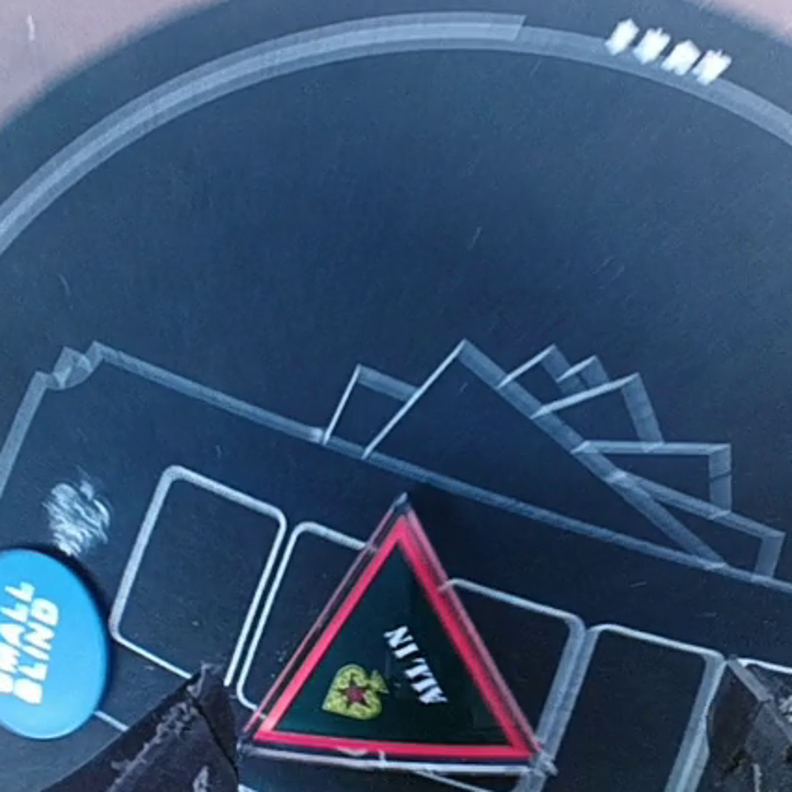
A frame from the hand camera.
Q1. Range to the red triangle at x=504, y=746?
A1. 4.9in.

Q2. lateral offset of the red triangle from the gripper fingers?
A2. 0.2in right.

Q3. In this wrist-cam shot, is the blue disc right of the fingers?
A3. No.

